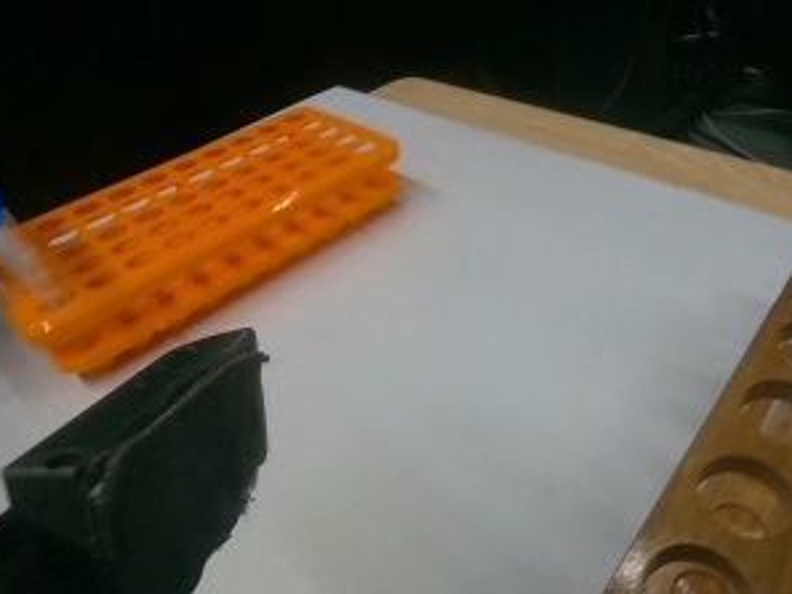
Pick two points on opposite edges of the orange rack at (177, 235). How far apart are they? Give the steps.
Actual span ≈ 24.0 cm
Edges: (11, 322), (390, 138)
Span in the image = √((390 - 11)² + (322 - 138)²) = 421 px
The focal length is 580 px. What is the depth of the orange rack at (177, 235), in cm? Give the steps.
Distance from the camera = focal length · actual span / span in the image = 580 · 24.0 / 421 = 33.1 cm
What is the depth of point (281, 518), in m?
0.245
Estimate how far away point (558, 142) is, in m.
0.518
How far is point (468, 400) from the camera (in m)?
0.282
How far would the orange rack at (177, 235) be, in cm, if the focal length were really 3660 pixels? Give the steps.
Distance from the camera = focal length · actual span / span in the image = 3660 · 24.0 / 421 = 208.6 cm
